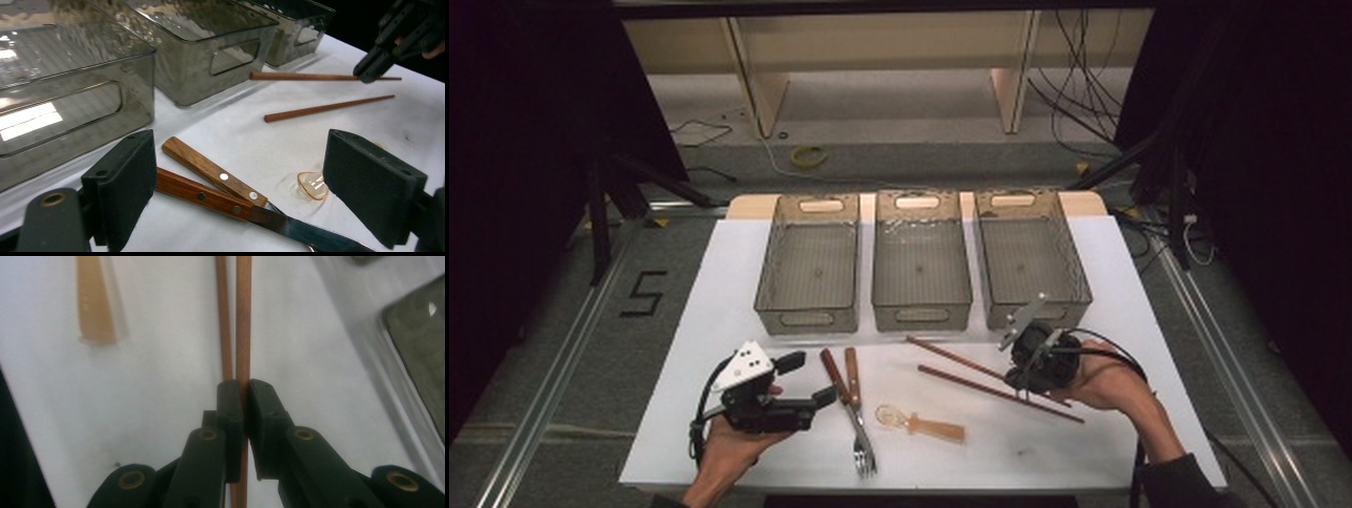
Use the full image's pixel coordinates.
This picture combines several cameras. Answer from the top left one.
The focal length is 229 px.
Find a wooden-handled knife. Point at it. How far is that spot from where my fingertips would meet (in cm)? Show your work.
Where the fingertips would meet: at (241, 141), depth ≈ 11.4 cm
Wooden-handled knife: at (210, 172), depth ≈ 18.2 cm
Forward = object depth - fingertip depth = 18.2 - 11.4 = 6.8 cm
Right of the fingertips ≈ -1.9 cm
Down from the fingertips ≈ 2.9 cm
Distance = sqrt(forward^2 + right^2 + down^2) = sqrt(6.8^2 + (-1.9)^2 + 2.9^2) = 7.6 cm
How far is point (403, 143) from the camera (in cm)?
27.8
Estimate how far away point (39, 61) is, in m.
0.259
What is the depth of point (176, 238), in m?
0.151
